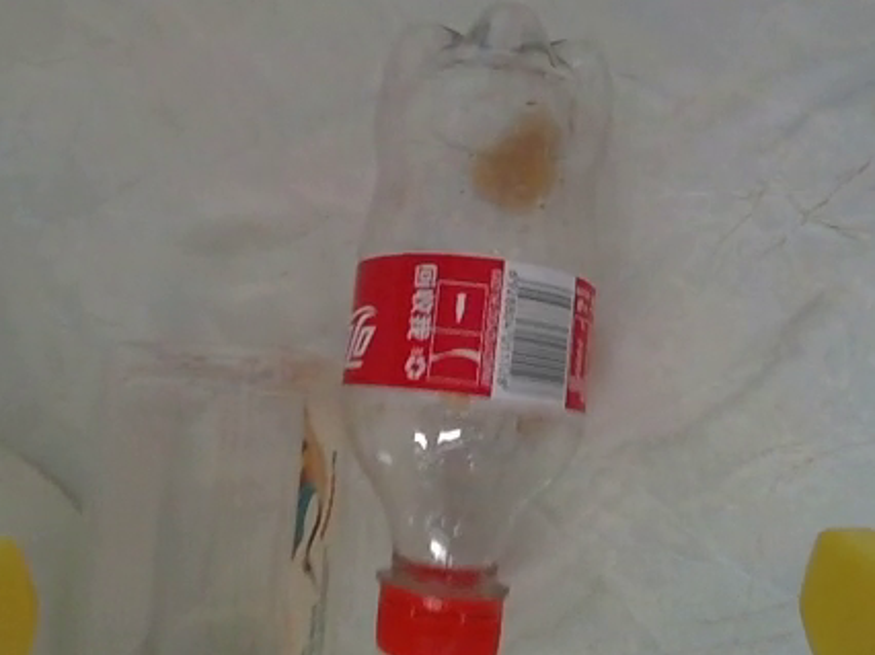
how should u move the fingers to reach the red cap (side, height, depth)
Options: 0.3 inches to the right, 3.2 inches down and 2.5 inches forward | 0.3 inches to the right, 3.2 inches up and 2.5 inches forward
0.3 inches to the right, 3.2 inches down and 2.5 inches forward
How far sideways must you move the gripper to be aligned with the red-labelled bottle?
0.5 inches to the right
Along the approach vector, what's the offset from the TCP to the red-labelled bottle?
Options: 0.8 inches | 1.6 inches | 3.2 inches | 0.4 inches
3.2 inches
